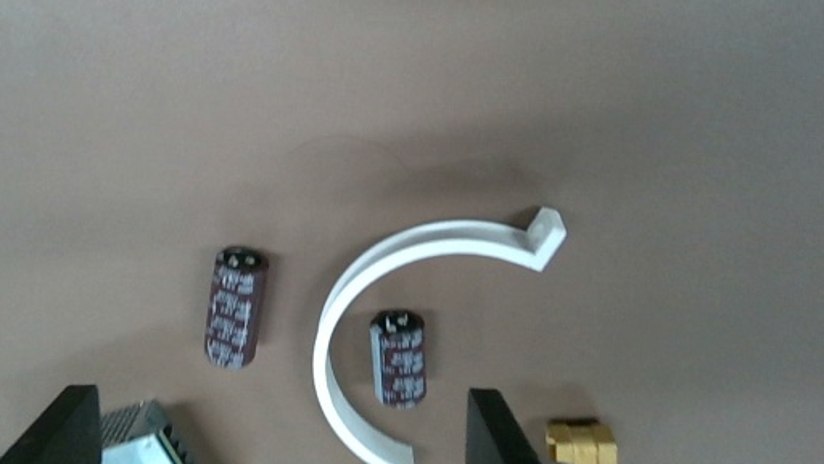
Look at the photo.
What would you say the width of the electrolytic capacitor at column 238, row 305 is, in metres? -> 0.029 metres
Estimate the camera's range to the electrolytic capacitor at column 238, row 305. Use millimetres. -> 332 millimetres
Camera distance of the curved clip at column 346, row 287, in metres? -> 0.329 metres
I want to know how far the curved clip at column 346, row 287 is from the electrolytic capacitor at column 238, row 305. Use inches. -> 2.3 inches
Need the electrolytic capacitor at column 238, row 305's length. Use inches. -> 2.7 inches
